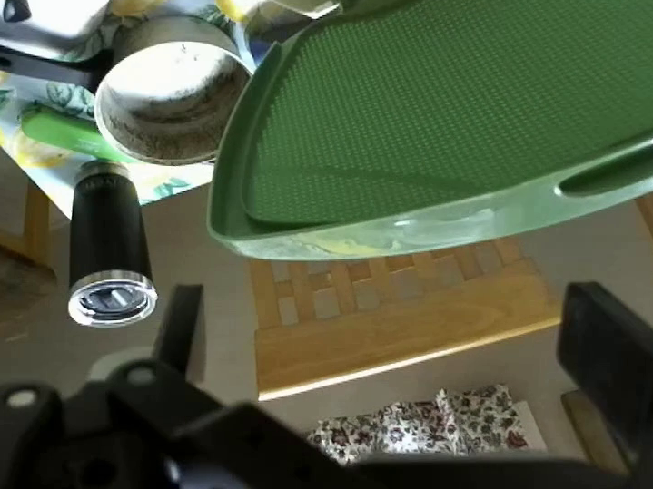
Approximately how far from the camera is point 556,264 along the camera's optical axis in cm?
151.8

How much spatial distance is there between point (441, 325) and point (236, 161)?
69.4 cm

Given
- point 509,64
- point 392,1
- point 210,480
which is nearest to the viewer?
point 210,480

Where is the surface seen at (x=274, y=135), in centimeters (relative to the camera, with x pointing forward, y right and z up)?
(31.3, -2.5, 5.2)

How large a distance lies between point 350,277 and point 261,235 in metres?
0.761

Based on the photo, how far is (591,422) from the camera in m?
1.397

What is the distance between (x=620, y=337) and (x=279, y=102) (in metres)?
0.223

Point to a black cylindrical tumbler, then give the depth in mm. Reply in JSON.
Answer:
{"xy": [108, 229], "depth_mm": 702}

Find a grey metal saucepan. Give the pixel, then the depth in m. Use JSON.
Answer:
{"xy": [173, 108], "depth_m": 0.714}

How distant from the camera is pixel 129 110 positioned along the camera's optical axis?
0.692 metres

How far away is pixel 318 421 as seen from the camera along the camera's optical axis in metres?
1.499

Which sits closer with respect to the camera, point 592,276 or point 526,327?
point 526,327

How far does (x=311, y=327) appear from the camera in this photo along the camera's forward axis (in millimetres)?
974

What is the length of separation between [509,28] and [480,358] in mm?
1256

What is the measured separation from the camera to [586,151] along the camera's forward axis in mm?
246

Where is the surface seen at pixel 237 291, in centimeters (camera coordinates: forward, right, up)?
(166.1, -22.5, -11.9)

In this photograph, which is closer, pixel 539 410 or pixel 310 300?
pixel 310 300

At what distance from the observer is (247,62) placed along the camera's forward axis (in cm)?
67.5

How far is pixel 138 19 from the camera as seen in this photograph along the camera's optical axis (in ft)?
1.982
